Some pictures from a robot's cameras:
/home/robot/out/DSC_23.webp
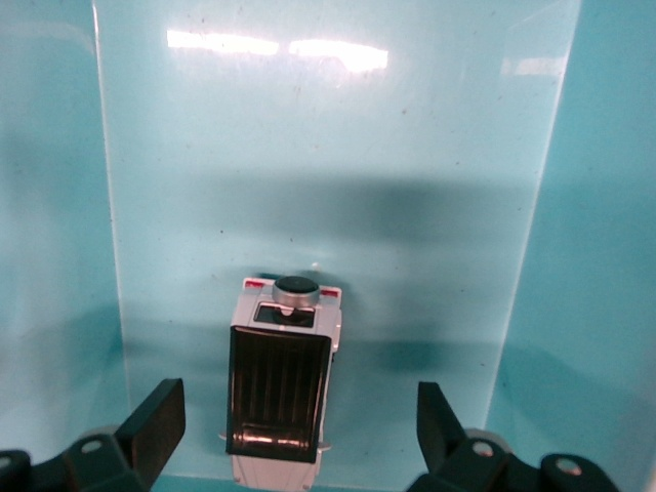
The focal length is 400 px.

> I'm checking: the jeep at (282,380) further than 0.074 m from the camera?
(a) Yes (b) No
(a)
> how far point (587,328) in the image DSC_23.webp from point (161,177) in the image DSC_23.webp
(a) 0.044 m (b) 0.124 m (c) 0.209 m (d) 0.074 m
(c)
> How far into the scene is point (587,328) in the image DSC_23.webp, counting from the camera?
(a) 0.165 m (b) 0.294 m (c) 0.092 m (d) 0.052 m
(a)
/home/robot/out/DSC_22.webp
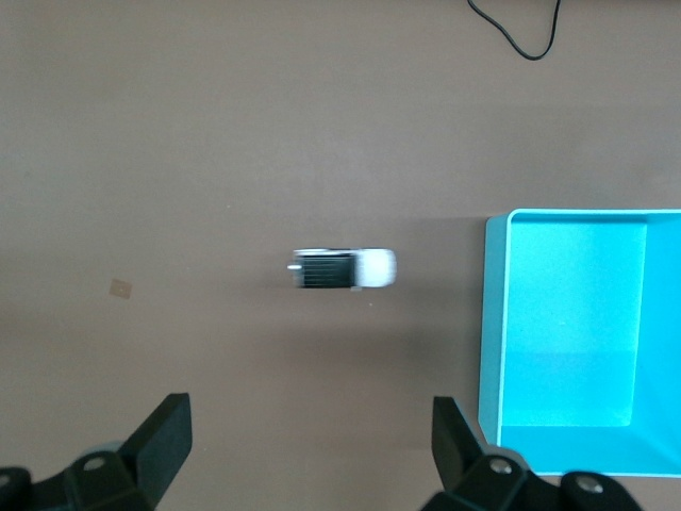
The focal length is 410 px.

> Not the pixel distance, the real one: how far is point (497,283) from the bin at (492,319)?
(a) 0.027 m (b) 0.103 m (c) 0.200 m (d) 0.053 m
(d)
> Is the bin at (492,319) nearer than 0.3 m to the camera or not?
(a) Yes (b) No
(b)
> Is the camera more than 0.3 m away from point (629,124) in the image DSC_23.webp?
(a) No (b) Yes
(a)
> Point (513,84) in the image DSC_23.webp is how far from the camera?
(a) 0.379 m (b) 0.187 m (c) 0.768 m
(b)
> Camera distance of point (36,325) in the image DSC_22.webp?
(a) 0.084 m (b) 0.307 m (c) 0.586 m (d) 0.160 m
(c)
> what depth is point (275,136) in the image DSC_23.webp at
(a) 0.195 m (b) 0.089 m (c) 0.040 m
(a)
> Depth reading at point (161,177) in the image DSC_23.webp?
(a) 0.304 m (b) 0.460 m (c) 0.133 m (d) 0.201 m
(d)
